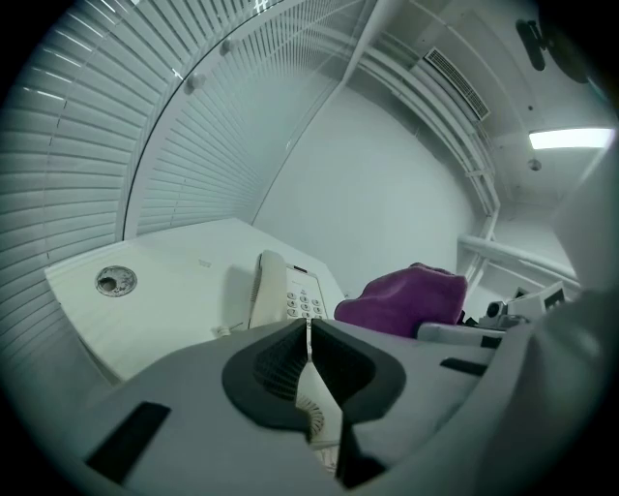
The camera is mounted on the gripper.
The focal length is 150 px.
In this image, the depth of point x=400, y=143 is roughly 1.3 metres.
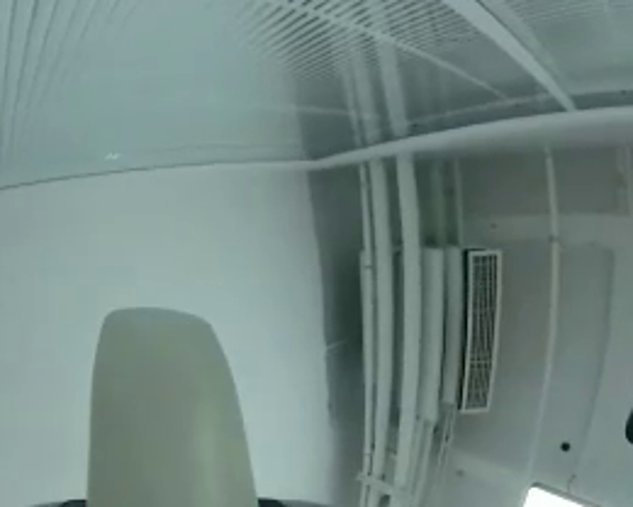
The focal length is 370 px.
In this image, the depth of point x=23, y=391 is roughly 0.9 metres.
